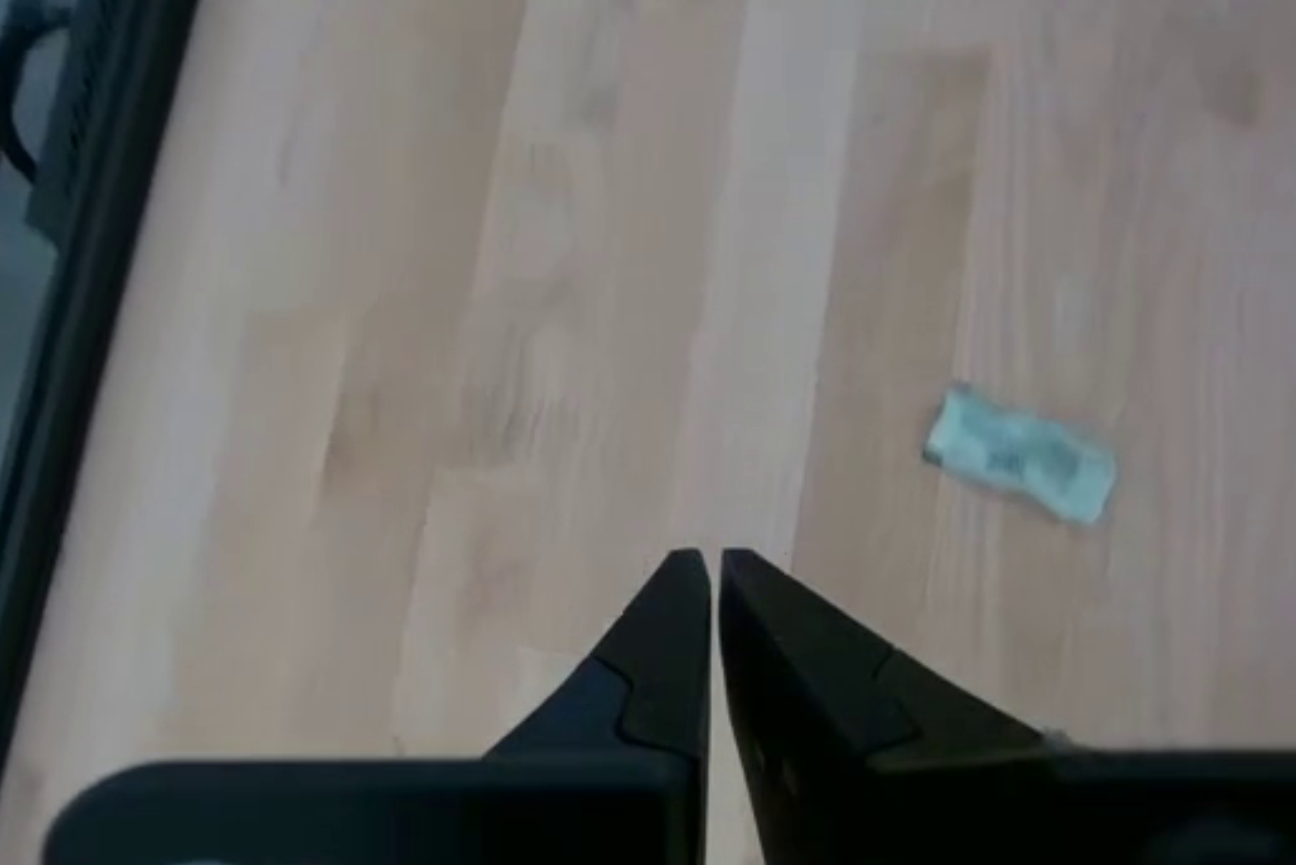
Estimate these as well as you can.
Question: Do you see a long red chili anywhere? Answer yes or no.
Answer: No.

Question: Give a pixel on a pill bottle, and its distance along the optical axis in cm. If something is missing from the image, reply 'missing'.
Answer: missing

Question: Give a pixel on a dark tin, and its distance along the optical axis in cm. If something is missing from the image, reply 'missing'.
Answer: missing

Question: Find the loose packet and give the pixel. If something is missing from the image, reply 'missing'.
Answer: (1024, 457)

